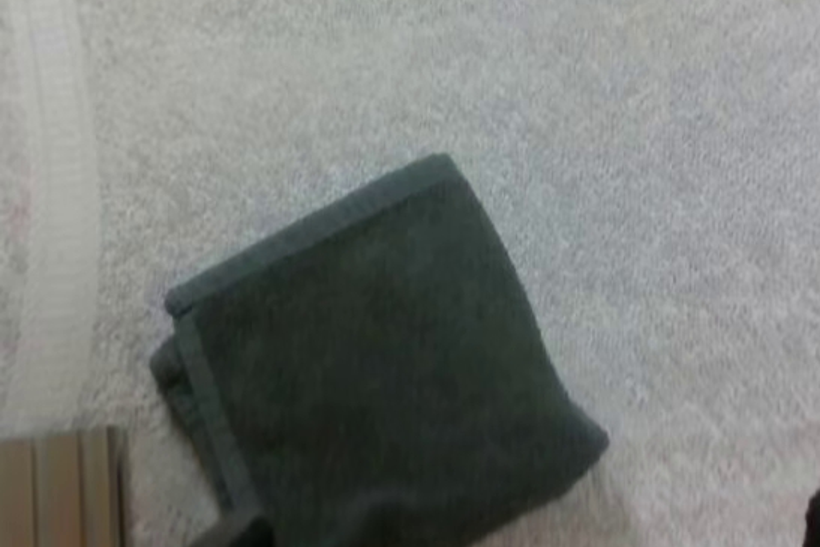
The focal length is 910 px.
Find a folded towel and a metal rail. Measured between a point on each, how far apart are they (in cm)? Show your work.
Folded towel: at (377, 393), depth ≈ 35.8 cm
Metal rail: at (62, 526), depth ≈ 36.6 cm
Gap across the image ≈ 13.7 cm
Depth gap = 36.6 - 35.8 = 0.8 cm
Total distance = sqrt(gap across the image^2 + depth gap^2) = sqrt(13.7^2 + 0.8^2) = 13.7 cm
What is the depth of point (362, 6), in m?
0.417
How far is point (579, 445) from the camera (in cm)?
34.1
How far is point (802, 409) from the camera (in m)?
0.365
